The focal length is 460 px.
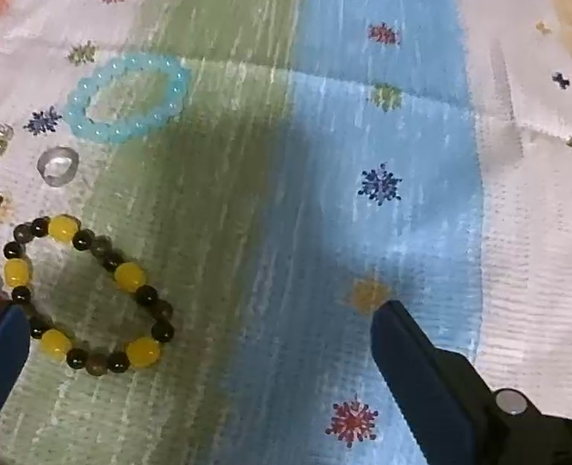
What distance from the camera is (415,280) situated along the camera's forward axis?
0.22 m

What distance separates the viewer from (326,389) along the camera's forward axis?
0.626ft

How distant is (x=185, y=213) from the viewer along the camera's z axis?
0.22 meters

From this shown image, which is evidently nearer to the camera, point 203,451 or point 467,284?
point 203,451

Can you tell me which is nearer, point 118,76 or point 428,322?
point 428,322

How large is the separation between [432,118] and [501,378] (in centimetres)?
15.0

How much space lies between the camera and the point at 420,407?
9.3 cm

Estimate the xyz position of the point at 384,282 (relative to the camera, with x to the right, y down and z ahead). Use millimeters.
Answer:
(48, 24, 214)

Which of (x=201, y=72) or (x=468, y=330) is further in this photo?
(x=201, y=72)

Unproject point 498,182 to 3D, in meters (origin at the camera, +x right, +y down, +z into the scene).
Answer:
(0.125, -0.025, 0.243)

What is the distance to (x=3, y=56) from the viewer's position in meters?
0.24

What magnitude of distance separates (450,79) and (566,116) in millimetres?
96

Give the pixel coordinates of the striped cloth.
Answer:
(389, 150)

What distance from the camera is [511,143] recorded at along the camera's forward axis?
0.839 feet

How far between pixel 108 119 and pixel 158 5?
103mm

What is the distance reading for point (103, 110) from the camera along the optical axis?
233mm

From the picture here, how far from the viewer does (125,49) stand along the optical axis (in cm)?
25.6

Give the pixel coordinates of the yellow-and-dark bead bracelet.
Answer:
(87, 294)
